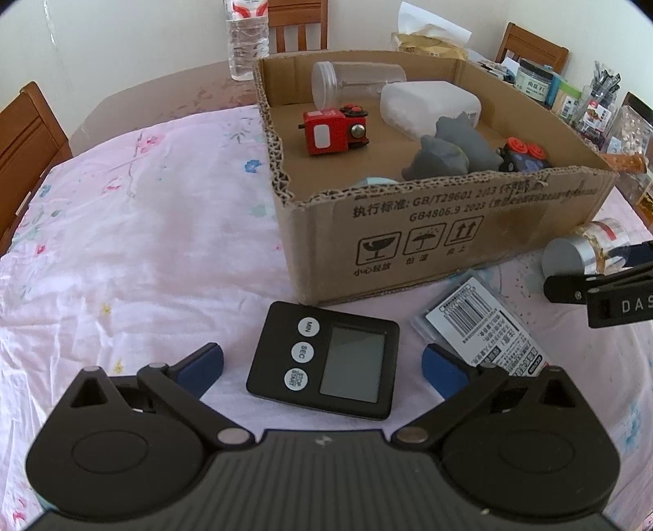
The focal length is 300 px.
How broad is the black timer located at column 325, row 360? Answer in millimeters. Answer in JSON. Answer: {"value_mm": 68}
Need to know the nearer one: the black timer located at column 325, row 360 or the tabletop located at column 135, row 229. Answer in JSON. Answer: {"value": "black timer"}
